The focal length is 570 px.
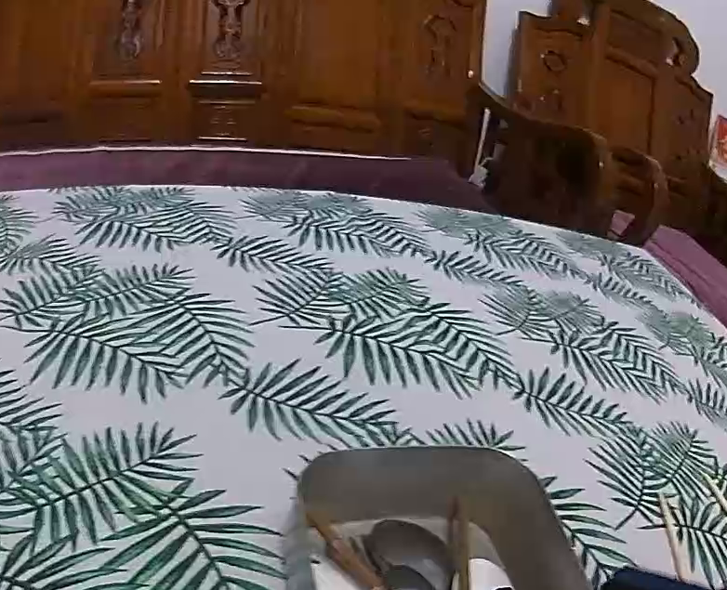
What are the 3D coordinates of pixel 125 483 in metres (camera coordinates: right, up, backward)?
(-0.124, -0.096, -0.268)

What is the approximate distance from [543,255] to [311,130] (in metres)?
0.755

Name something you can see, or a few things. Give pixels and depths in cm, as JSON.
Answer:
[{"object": "metal tray", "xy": [550, 531], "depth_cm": 24.3}]

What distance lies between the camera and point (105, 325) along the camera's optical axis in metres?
0.387

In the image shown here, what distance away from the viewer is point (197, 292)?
1.472ft

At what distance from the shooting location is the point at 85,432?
0.960 ft

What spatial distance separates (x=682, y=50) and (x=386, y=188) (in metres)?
1.136

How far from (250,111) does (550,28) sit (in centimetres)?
81.5

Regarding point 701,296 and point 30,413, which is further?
point 701,296

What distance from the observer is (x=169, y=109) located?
1.194m

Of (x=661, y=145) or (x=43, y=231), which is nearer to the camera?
(x=43, y=231)

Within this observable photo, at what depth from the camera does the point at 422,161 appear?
1349 mm

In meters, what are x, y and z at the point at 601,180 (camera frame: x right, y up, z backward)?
(0.386, 0.203, -0.867)

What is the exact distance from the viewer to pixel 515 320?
1.706ft

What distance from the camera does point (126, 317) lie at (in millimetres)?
402

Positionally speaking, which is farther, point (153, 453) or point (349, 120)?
point (349, 120)

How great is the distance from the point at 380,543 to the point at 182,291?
27.2 centimetres

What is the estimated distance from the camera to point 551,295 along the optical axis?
23.22 inches
